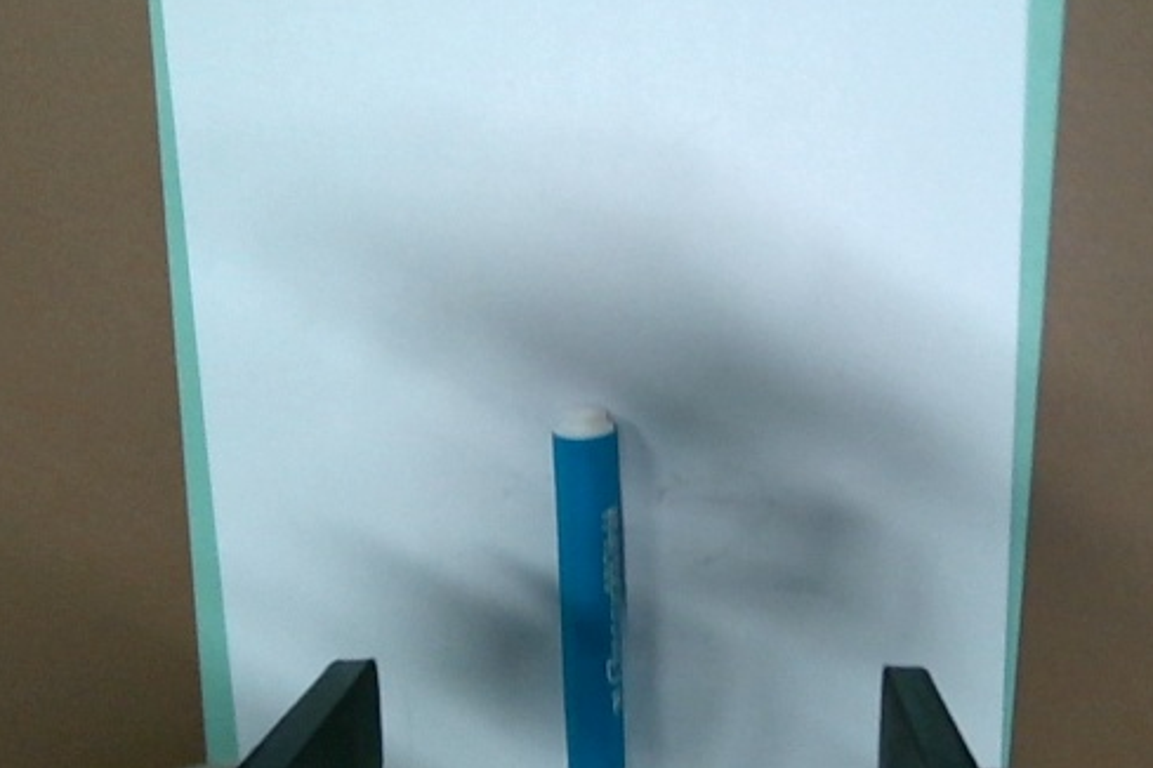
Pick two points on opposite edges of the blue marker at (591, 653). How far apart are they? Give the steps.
Actual size ≈ 1.4 cm
Edge pixels: (564, 655), (621, 652)
Size in pixels = √((621 − 564)² + (655 − 652)²) = 57 px
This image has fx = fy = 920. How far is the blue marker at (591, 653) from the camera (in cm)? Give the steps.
Distance from the camera = focal length × actual size ÷ size in pixels = 920 × 1.4 ÷ 57 = 22.6 cm
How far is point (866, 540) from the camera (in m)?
0.24
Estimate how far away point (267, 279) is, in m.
0.23
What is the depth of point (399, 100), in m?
0.23
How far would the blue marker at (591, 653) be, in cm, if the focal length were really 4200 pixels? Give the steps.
Distance from the camera = focal length × actual size ÷ size in pixels = 4200 × 1.4 ÷ 57 = 103.2 cm
